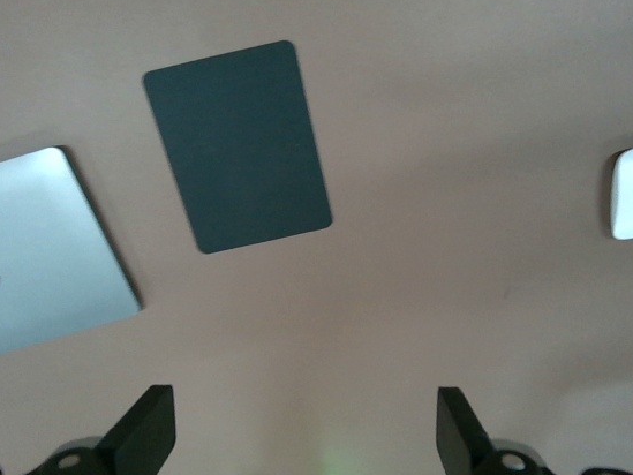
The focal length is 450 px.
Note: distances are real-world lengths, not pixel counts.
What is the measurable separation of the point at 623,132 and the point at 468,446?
534 millimetres

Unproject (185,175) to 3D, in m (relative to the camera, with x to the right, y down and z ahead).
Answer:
(-0.147, -0.069, 0.507)

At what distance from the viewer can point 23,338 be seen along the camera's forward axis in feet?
1.85

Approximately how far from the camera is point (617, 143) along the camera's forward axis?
0.51 meters

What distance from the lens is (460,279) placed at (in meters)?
0.56

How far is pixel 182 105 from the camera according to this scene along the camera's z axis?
0.48 meters

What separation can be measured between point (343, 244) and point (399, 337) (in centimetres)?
15.3

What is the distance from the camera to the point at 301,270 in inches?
21.68

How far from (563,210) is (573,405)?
0.31 m

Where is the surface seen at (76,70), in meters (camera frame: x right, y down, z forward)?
(-0.247, -0.172, 0.468)

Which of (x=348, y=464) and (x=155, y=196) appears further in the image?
(x=348, y=464)

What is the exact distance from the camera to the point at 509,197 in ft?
1.73

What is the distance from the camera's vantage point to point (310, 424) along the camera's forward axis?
0.63 metres

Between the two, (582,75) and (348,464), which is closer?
(582,75)

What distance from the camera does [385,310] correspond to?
57.3 centimetres

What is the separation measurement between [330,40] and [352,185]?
15.5 cm

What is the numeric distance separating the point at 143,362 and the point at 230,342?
0.383 feet

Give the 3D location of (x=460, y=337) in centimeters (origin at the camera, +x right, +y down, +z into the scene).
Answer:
(19.3, 13.4, 59.0)

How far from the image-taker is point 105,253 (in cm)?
52.5

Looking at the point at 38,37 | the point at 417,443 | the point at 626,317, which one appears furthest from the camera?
the point at 417,443

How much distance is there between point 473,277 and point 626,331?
24.5 centimetres

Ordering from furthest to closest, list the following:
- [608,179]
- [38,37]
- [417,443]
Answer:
[417,443]
[608,179]
[38,37]

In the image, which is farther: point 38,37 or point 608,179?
point 608,179
